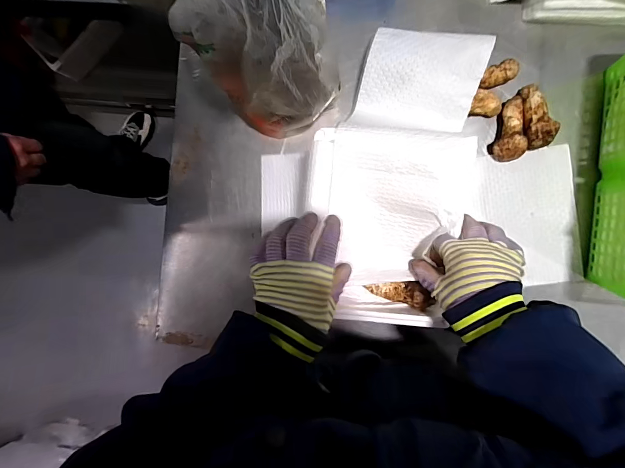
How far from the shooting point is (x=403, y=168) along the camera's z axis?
1.188 feet

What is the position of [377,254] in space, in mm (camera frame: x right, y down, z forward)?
(83, 26, 404)

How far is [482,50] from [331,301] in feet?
1.250

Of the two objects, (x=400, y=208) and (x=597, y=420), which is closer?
(x=597, y=420)

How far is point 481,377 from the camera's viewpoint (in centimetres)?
28.0

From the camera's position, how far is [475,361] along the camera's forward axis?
285 mm

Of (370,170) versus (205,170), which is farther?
(205,170)

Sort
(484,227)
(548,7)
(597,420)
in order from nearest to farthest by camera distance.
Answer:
(597,420) → (484,227) → (548,7)

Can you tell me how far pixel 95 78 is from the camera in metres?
1.291

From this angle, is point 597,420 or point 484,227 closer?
point 597,420

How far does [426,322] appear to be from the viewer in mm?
377

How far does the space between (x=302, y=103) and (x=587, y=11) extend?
41.1 centimetres

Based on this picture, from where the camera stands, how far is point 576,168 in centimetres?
45.8

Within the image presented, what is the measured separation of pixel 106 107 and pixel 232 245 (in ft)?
4.241

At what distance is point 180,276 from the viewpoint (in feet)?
1.774

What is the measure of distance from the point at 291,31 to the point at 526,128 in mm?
349

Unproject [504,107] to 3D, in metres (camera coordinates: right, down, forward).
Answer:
(0.275, -0.181, 0.447)

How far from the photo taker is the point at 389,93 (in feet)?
1.486

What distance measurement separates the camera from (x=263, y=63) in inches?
12.95

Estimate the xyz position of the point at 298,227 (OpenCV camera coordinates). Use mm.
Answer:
(-14, -7, 315)

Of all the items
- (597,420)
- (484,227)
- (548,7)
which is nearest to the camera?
(597,420)

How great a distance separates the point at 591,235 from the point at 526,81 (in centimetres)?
24.7

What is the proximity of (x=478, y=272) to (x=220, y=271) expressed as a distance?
1.269 ft
